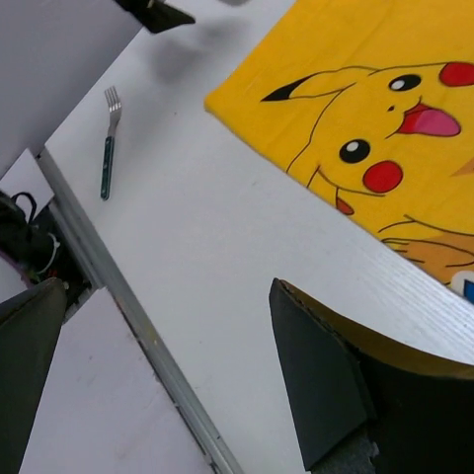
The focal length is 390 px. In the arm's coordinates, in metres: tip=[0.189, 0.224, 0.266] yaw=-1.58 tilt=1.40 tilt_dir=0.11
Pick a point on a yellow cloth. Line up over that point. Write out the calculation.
Yellow cloth: pixel (368, 98)
Spot straight below the gripper: (328, 374)
Error right in the image ~ 0.088 m
Error up in the image ~ 0.274 m
Image right, in the arm's axes = (cos(yaw), sin(yaw)) = (cos(-1.58), sin(-1.58)) = (-0.009, -1.000)
Image up, in the arm's axes = (-sin(yaw), cos(yaw)) = (1.000, -0.009)
Move = error right * image right + error up * image up = 0.088 * (-0.009, -1.000) + 0.274 * (1.000, -0.009) = (0.273, -0.090) m
Target = tip + move = (0.189, 0.224) + (0.273, -0.090) = (0.462, 0.134) m
Length of the move = sqrt(0.273**2 + (-0.090)**2) = 0.287 m
Already lined up (within 0.02 m)? 0.287 >= 0.02, so no
